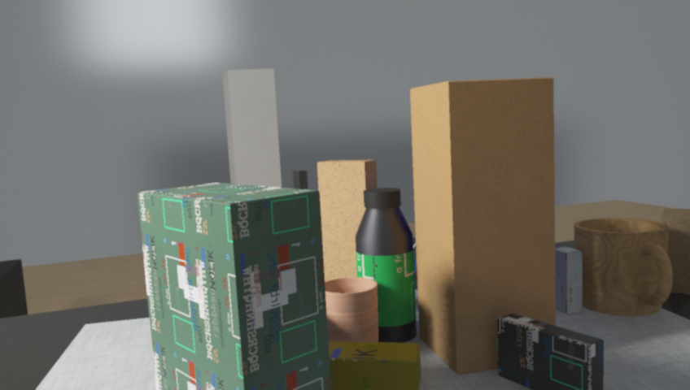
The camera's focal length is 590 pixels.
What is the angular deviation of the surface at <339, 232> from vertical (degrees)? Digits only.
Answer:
0
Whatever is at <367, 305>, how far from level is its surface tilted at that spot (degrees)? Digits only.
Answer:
89
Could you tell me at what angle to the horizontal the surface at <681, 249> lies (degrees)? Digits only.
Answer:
90
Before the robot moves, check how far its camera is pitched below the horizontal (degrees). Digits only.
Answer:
7
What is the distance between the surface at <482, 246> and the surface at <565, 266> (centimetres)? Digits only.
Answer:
15.1
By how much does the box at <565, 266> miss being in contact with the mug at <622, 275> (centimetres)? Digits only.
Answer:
0.6
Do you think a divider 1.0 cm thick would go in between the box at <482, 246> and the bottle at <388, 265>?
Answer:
No
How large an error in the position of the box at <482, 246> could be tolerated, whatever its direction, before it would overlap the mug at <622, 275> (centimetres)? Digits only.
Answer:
8.5
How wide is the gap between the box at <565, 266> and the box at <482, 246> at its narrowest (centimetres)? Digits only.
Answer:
6.4
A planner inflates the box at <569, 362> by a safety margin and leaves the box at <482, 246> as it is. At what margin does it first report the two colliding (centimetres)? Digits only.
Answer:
0.5
